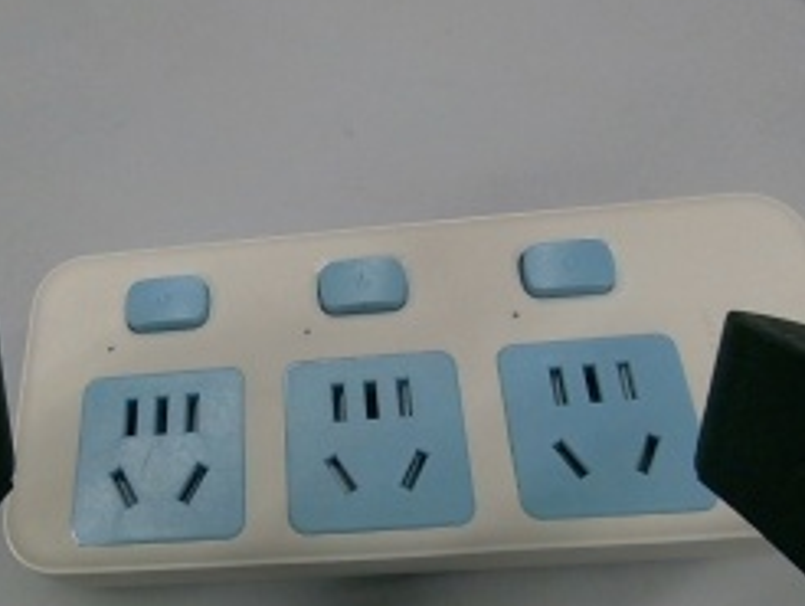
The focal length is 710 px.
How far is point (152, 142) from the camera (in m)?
0.214
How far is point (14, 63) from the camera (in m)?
0.236
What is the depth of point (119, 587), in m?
0.160
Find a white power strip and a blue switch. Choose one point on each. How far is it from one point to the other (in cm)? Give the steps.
White power strip: at (391, 401), depth ≈ 13.9 cm
Blue switch: at (168, 303), depth ≈ 15.3 cm
Difference across the image ≈ 5.0 cm
Depth difference = 15.3 − 13.9 = 1.4 cm
Straight-line distance = √(difference across the image² + depth difference²) = √(5.0² + 1.4²) = 5.2 cm
